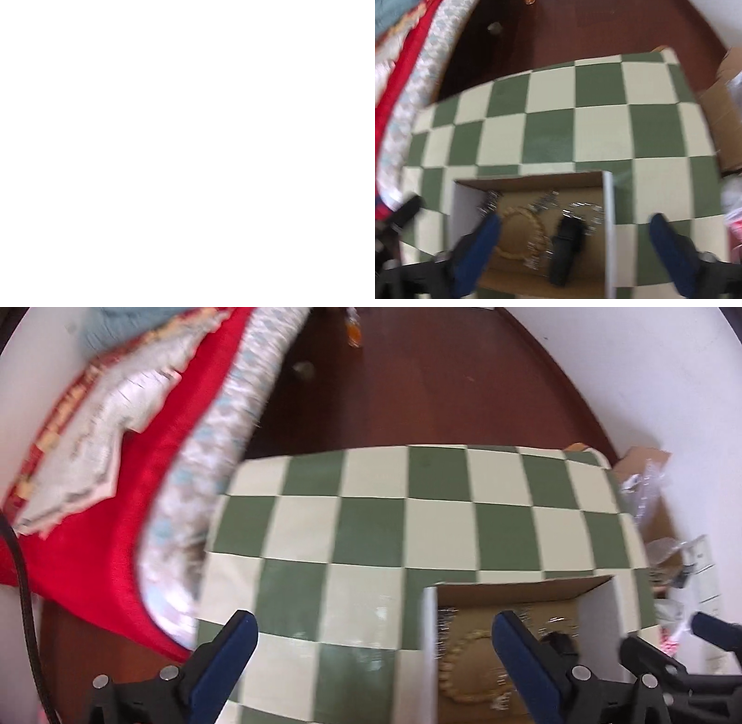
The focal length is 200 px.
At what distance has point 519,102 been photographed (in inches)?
12.04

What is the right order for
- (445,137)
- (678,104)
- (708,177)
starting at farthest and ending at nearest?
(445,137) > (678,104) > (708,177)

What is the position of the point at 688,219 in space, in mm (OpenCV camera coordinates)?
(154, 82, 192)

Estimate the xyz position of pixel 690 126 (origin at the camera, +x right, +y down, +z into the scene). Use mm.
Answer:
(176, -33, 227)

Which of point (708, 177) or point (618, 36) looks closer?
point (708, 177)

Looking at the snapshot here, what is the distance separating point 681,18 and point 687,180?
45.79 inches

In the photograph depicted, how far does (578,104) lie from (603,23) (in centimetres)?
91.2

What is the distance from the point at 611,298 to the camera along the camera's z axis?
0.428 feet

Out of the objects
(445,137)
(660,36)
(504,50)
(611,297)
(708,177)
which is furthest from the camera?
(504,50)

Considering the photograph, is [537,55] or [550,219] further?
[537,55]

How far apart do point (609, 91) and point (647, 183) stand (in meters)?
0.138

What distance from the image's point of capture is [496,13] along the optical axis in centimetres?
123.8

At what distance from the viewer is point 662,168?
0.724 feet

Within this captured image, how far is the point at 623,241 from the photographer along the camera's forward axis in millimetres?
206

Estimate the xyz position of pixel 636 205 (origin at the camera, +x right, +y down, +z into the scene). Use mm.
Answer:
(90, 65, 216)

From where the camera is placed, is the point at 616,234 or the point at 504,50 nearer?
the point at 616,234

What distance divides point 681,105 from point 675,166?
0.299 ft

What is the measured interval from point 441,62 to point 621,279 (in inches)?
27.39

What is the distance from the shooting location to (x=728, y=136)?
457mm

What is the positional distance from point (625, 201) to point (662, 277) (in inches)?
4.20

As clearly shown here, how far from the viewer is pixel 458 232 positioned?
0.659 ft

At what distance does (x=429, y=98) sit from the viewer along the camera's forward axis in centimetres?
46.9

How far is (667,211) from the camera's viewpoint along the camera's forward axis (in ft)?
0.666
